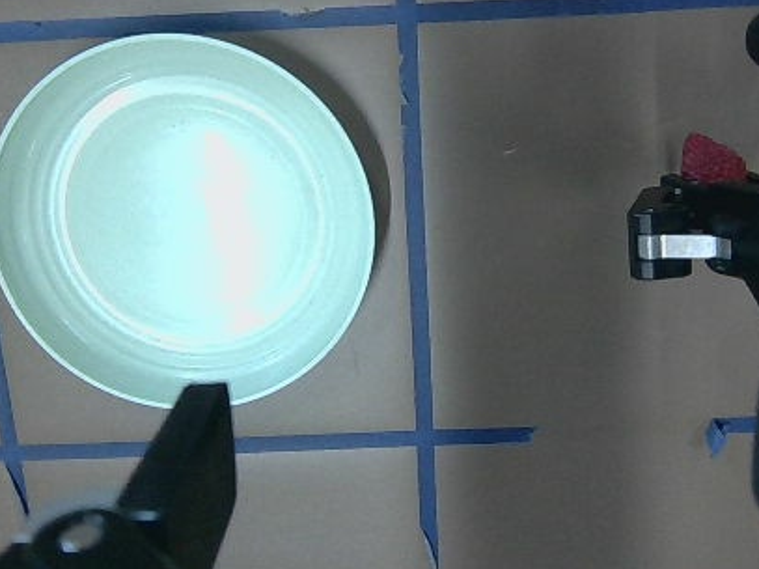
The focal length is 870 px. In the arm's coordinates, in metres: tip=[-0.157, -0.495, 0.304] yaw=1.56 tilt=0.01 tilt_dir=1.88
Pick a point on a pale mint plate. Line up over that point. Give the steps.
Pale mint plate: pixel (179, 200)
Where the gripper would land: (457, 152)
Error right in the picture ≈ -0.146 m
Error up in the picture ≈ -0.022 m
Picture right, in the arm's axes = (cos(yaw), sin(yaw)) = (cos(1.56), sin(1.56)) = (0.011, 1.000)
Picture up, in the arm's axes = (-sin(yaw), cos(yaw)) = (-1.000, 0.011)
Move = error right × picture right + error up × picture up = -0.146 × (0.011, 1.000) + (-0.022) × (-1.000, 0.011) = (0.020, -0.146) m
New position = tip + move = (-0.157, -0.495) + (0.020, -0.146) = (-0.137, -0.641) m
Length of the move = √(0.020² + (-0.146)²) = 0.147 m
Lined up already (within 0.02 m)? 0.147 ≥ 0.02, so no
